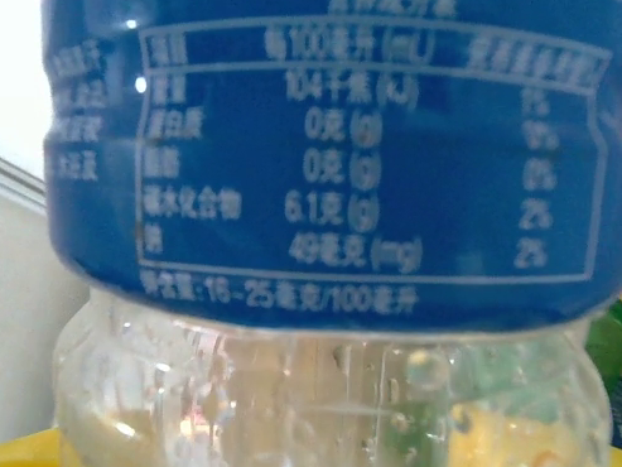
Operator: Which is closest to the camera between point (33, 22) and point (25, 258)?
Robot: Point (33, 22).
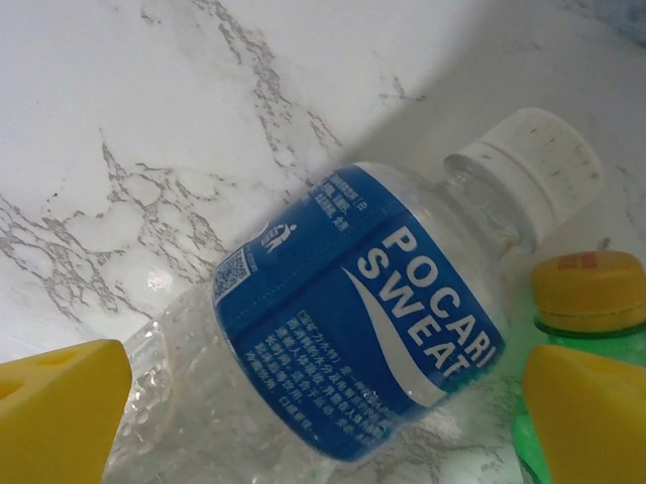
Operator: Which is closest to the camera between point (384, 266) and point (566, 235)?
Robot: Point (384, 266).
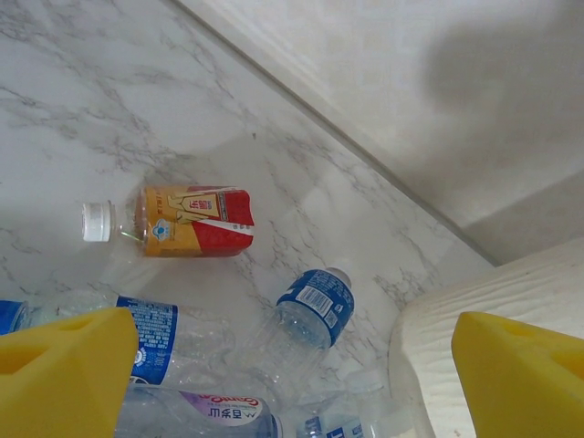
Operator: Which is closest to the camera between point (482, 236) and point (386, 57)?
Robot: Point (386, 57).
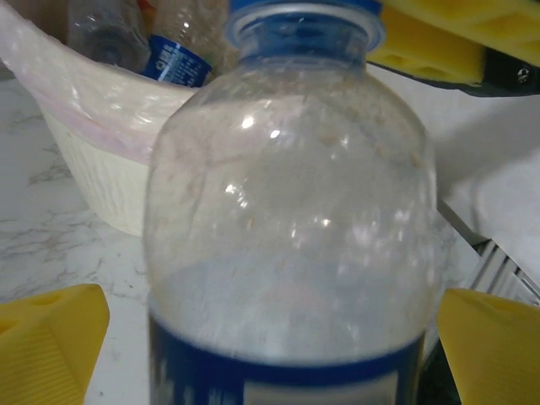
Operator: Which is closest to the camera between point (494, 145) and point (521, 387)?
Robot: Point (521, 387).
